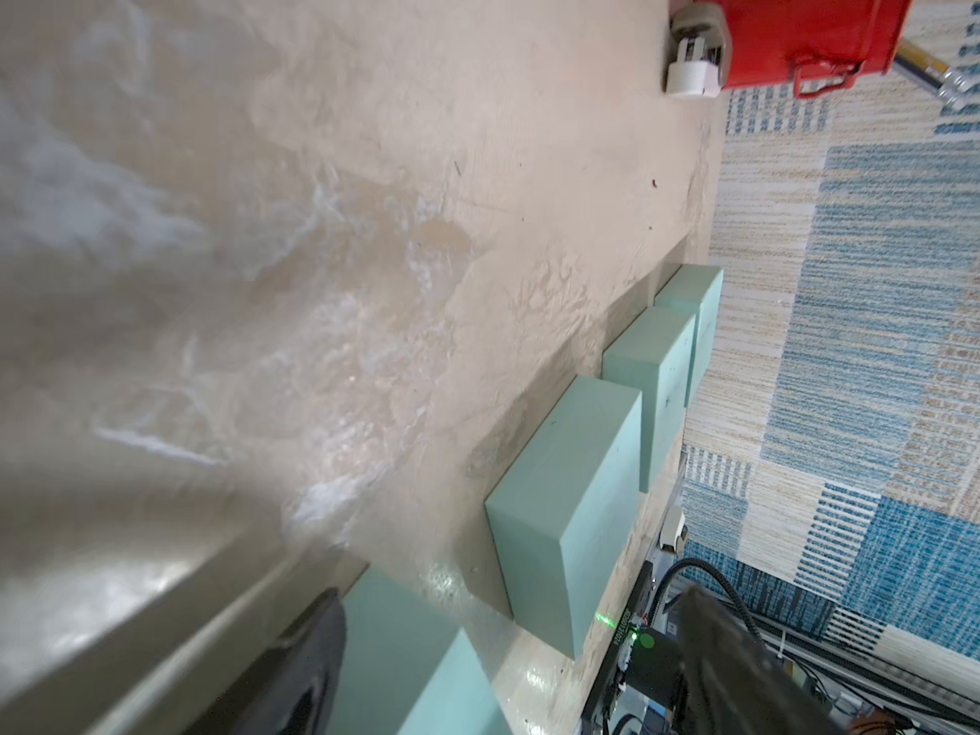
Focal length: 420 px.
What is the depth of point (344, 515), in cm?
11.0
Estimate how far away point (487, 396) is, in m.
0.157
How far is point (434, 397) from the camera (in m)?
0.131
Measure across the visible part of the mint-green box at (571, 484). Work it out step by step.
Real size: about 12.3 cm
Endpoints: (515, 621), (613, 383)
Apparent size = sqrt((613 - 515)^2 + (621 - 383)^2) = 257 px
